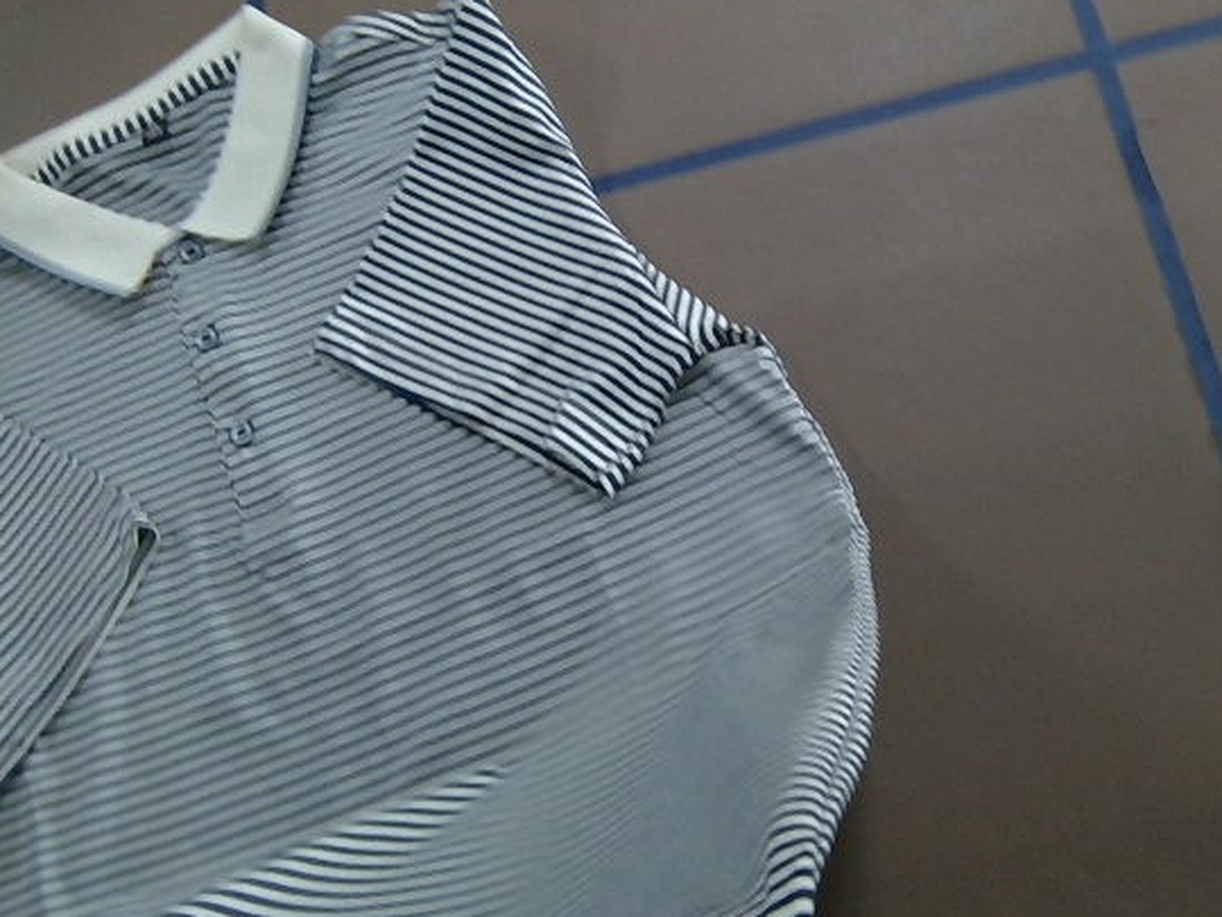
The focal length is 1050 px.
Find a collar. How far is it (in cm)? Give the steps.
Location: (87, 243)
Edge pixels: (21, 257), (307, 87)
Span in the image = sqrt((307 - 21)**2 + (257 - 87)**2) = 333 px
Actual span ~ 16.7 cm
Depth = focal length * actual span / span in the image = 1050 * 16.7 / 333 = 52.7 cm
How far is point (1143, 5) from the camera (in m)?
0.47
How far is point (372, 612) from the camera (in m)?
0.45
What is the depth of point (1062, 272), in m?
0.45
